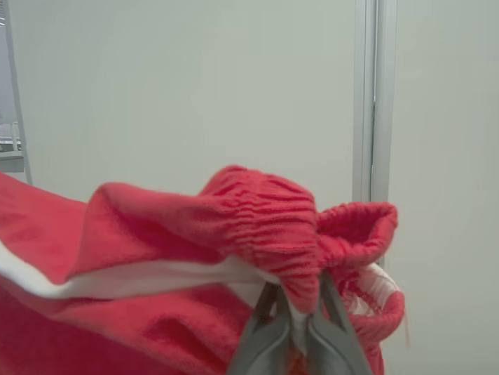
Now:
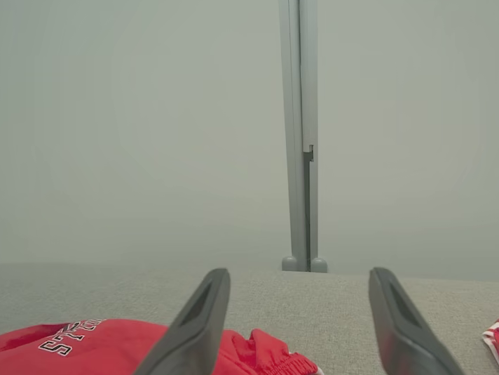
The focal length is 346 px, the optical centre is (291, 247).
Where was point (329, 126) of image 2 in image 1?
[398, 252]
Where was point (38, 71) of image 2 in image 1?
[134, 181]
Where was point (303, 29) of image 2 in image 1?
[377, 160]
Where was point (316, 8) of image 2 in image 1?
[390, 142]
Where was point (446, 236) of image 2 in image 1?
out of view
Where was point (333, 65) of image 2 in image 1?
[406, 194]
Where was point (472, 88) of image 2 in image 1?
out of view
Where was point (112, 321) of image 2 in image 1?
out of view
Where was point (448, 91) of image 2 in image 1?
out of view
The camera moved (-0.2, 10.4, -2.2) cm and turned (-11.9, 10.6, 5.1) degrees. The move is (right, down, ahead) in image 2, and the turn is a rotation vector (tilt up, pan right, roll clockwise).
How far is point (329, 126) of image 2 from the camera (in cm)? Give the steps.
Match in image 1: (398, 252)
Lens distortion: small
With the camera's turn undone = (398, 252) rotated by (11.9, -10.6, -5.1) degrees = (329, 174)
Shift in y = 174 − 126 = 48 px
Pixels from centre = 174 − 247 = -73 px
Depth = (focal length × move down − pixels from centre × move ahead) / shift = (346 × 10.4 − (-73) × (-2.2)) / 48 = (3598.4 − 160.6) / 48 = 3437.8 / 48 = 71.6 cm
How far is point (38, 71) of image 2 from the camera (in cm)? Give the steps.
Match in image 1: (134, 181)
Lens distortion: too large to triangulate
Estimated depth ≈ 78.5 cm
